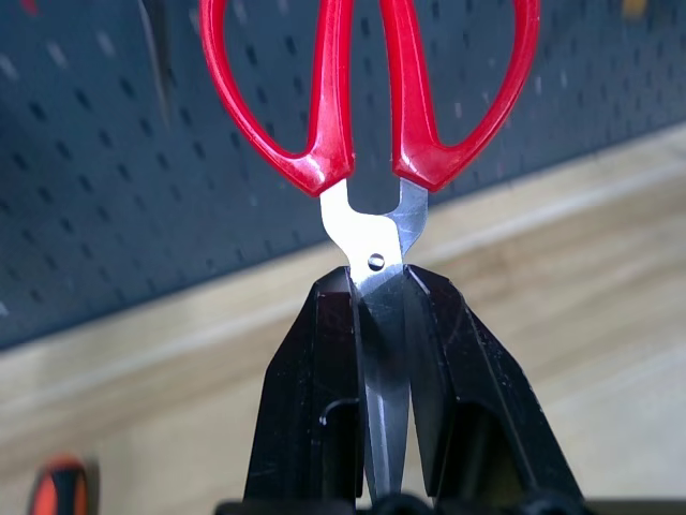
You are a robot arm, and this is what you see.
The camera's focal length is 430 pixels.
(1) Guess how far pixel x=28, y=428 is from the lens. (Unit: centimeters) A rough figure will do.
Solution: 27 centimeters
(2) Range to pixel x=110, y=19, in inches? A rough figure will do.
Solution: 9 inches
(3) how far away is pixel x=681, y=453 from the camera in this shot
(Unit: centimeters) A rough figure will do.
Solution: 22 centimeters
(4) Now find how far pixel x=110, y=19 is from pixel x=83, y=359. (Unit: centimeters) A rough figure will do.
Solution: 23 centimeters
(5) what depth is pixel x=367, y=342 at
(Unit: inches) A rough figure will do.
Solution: 4 inches
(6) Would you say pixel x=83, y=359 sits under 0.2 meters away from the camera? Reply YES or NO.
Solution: NO
